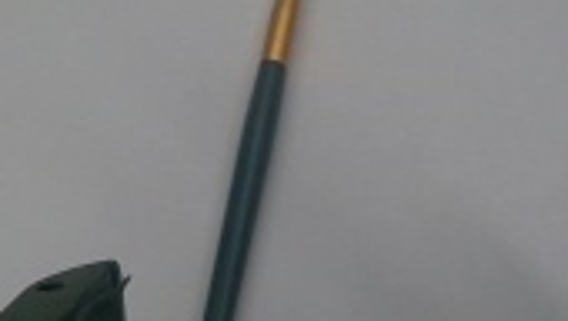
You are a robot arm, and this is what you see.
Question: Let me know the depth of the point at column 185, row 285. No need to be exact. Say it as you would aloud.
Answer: Sixteen centimetres

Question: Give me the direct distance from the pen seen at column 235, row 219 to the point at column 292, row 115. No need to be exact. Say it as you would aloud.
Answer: Three centimetres

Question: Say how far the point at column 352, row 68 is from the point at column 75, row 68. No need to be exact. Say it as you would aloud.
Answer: Seven centimetres

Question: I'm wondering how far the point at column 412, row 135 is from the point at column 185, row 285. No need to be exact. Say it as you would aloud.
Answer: Seven centimetres

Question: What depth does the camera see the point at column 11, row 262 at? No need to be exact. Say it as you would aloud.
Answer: Sixteen centimetres

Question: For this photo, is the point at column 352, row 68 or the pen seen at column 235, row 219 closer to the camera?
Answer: The pen seen at column 235, row 219

